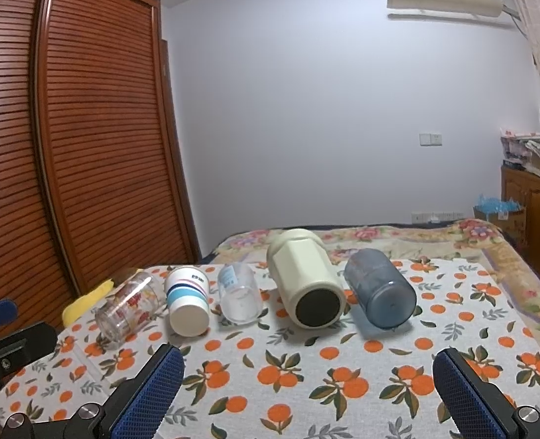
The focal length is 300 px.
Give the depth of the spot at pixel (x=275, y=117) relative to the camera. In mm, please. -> Around 2227 mm.
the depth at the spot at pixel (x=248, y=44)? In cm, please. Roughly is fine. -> Around 211 cm.
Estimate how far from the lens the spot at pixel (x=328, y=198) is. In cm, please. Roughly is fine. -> Around 229 cm.
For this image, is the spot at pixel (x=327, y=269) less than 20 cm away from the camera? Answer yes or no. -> No.
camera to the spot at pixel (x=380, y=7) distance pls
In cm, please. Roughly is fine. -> Around 177 cm.
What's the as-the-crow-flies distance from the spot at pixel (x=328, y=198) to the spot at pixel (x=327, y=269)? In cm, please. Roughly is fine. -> Around 199 cm.
